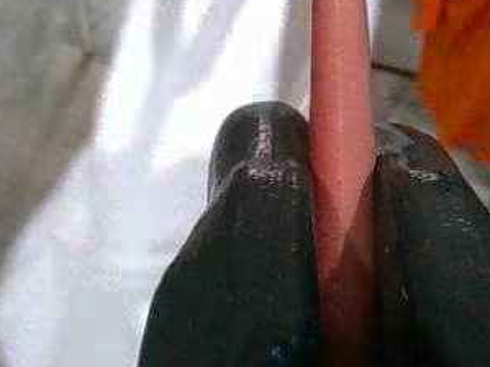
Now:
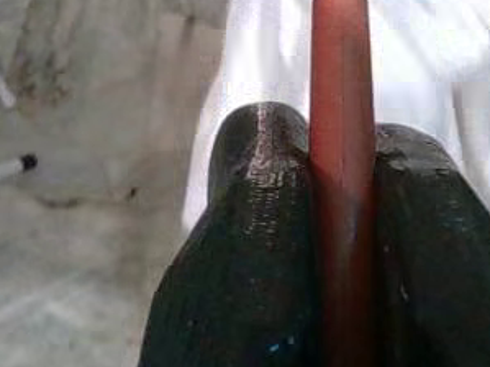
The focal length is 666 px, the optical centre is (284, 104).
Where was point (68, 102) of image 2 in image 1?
out of view
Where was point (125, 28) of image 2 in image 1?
[16, 48]
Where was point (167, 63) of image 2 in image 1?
[54, 93]
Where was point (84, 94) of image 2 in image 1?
out of view
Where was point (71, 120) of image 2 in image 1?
out of view
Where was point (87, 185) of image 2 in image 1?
out of view
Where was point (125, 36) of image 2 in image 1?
[14, 57]
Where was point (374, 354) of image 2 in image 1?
on the gripper
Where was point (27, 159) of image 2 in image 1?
out of view
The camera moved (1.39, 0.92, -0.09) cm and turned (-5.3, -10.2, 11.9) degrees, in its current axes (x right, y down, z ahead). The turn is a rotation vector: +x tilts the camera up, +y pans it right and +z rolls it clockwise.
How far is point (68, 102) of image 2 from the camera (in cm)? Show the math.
Same point in image 1: out of view, so can't triangulate
Depth ≈ 122.9 cm
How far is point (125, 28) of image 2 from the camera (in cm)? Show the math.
Same point in image 1: (16, 48)
Lens distortion: small
With the camera's turn undone = (16, 48) rotated by (5.3, 10.2, -11.9) degrees = (132, 33)
Disparity in x = 132 - 125 = 7 px, too small to triangulate
Depth ≈ 137.5 cm
